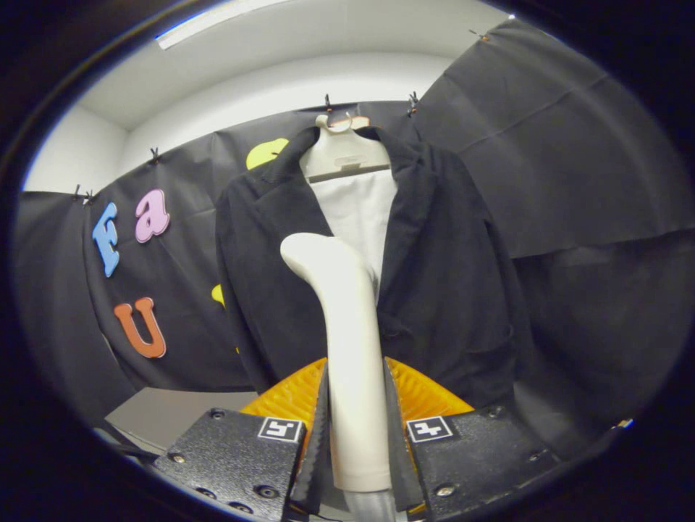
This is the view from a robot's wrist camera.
1. Along the viewing direction, how far away is the point at [323, 164] (m)?
Around 0.319 metres
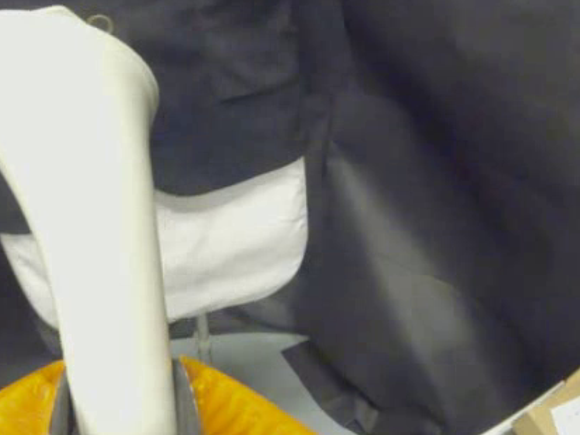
2. Along the viewing direction, how far away is the point at [288, 10] (m)?
Around 0.403 metres
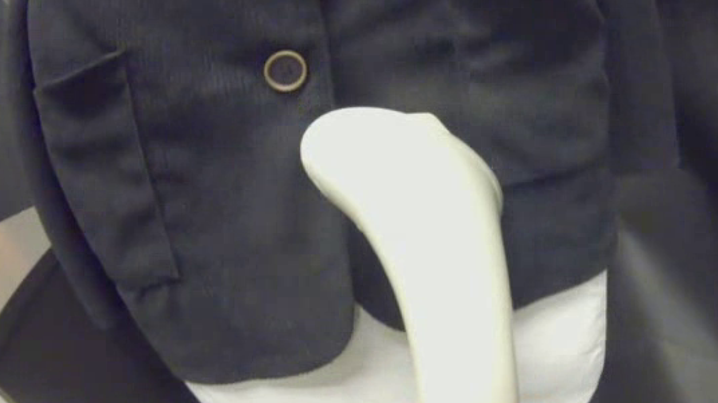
3. Along the viewing direction, how far away is the point at [671, 15] (m)?
Around 0.390 metres
